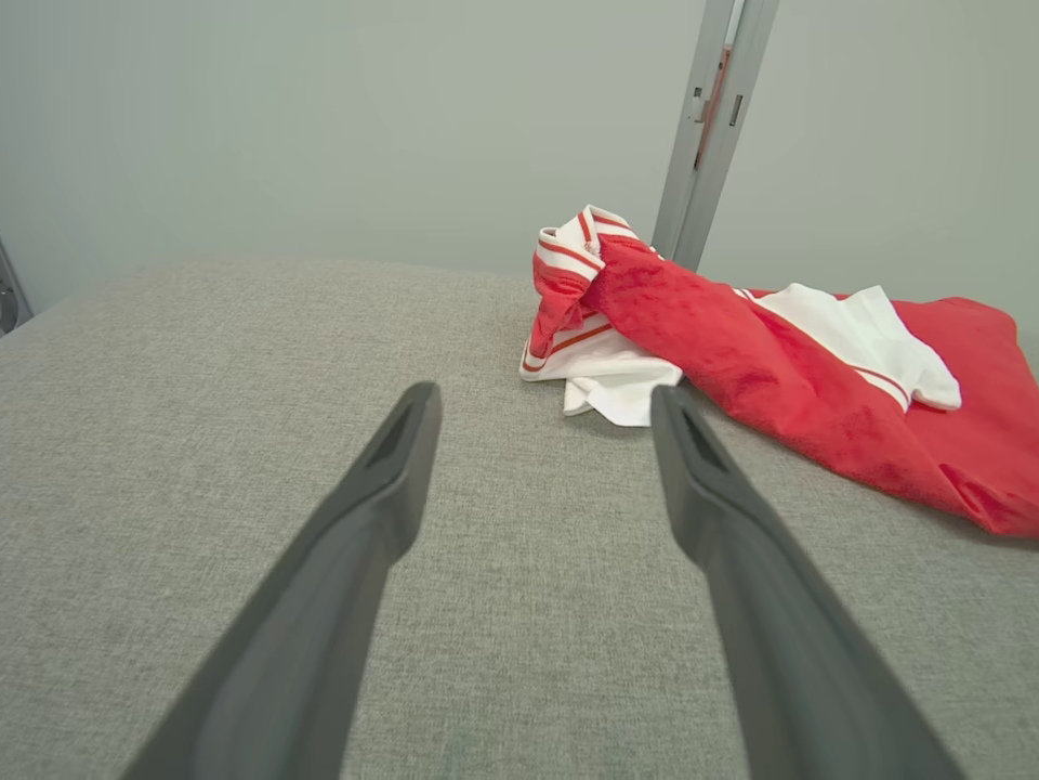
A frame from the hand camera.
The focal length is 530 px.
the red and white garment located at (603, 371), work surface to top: 73 millimeters
